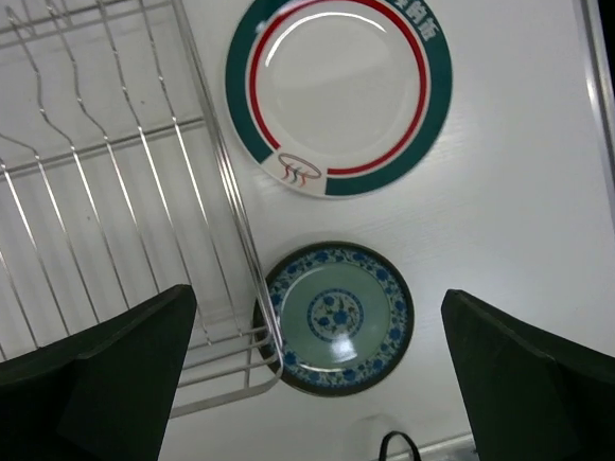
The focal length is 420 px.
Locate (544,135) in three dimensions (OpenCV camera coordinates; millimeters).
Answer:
(225, -91, 387)

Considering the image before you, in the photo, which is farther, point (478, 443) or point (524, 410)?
point (478, 443)

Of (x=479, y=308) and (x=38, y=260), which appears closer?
(x=479, y=308)

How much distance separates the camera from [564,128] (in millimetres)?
387

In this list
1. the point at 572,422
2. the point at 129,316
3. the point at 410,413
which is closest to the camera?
the point at 572,422

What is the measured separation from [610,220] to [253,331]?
0.366 metres

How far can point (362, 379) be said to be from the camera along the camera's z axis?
1.322ft

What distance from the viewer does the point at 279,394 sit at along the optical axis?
1.349ft

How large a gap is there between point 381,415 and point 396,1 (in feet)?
1.298

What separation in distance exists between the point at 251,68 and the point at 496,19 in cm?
22.8

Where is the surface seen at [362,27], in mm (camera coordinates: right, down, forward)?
(49, -183, 374)

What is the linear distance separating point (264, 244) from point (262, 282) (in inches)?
1.41

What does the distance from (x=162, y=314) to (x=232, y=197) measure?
27.4cm

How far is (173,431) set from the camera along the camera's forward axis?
16.27 inches

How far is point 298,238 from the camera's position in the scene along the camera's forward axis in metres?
0.394

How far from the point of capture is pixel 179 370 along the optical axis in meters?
0.136

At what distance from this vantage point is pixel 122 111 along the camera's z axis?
37.9 centimetres

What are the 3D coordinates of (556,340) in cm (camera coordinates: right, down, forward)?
(5.7, 2.5, 9.2)

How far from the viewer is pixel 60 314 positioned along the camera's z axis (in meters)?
0.398

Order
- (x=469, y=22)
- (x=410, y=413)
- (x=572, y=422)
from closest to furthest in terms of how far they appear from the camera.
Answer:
(x=572, y=422), (x=469, y=22), (x=410, y=413)

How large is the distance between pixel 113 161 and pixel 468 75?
0.333 m

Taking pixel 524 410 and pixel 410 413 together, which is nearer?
pixel 524 410

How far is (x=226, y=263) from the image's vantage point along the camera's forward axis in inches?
15.58
